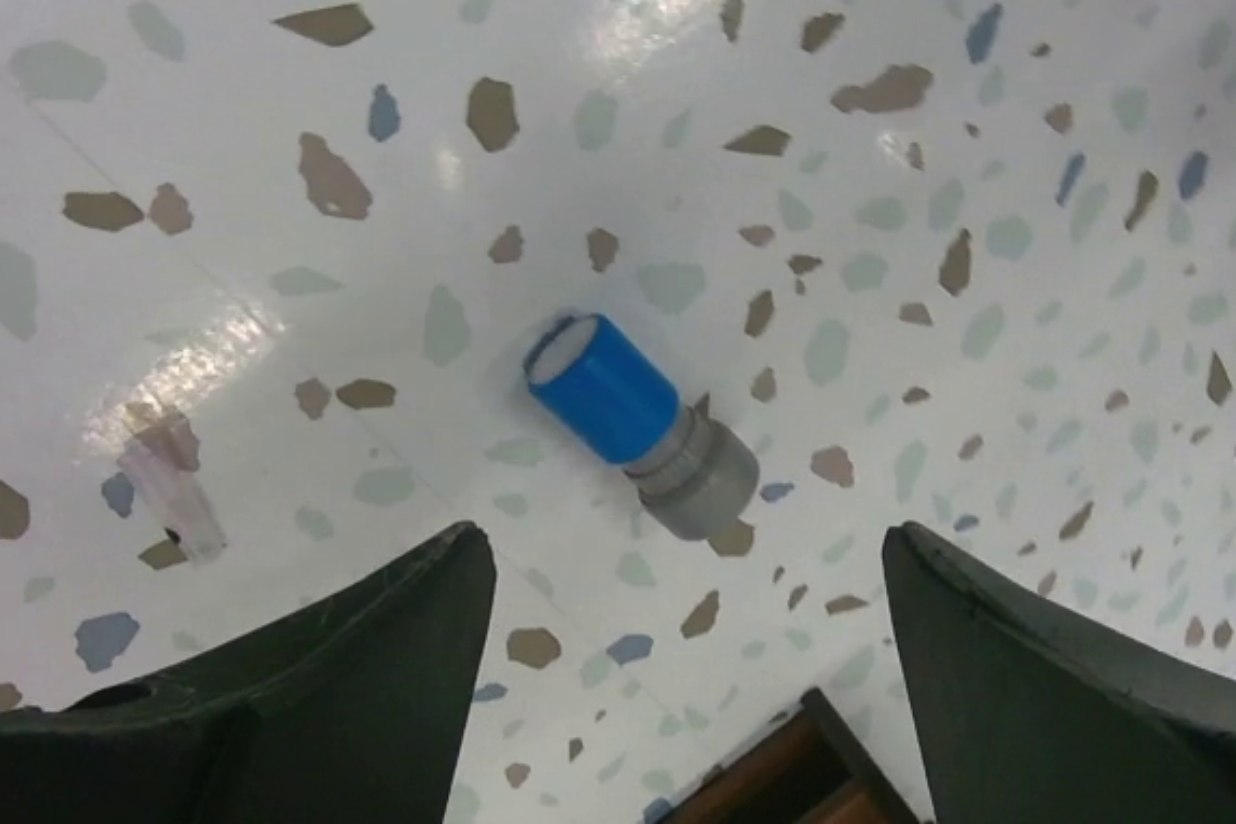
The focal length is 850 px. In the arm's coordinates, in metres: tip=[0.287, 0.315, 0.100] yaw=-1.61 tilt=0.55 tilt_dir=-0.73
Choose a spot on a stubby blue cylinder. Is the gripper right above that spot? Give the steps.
Stubby blue cylinder: pixel (630, 421)
Where the gripper would land: (582, 395)
Gap right in the picture ≈ 0.012 m
Gap up in the picture ≈ -0.009 m
Picture right, in the arm's axes = (cos(yaw), sin(yaw)) = (cos(-1.61), sin(-1.61)) = (-0.039, -0.999)
Picture up, in the arm's axes = (-sin(yaw), cos(yaw)) = (0.999, -0.039)
Move = gap right × picture right + gap up × picture up = 0.012 × (-0.039, -0.999) + (-0.009) × (0.999, -0.039) = (-0.009, -0.012) m
New position = tip + move = (0.287, 0.315) + (-0.009, -0.012) = (0.278, 0.303) m
Distance to move = √((-0.009)² + (-0.012)²) = 0.015 m
Lined up (within 0.02 m)? 0.015 < 0.02, so yes
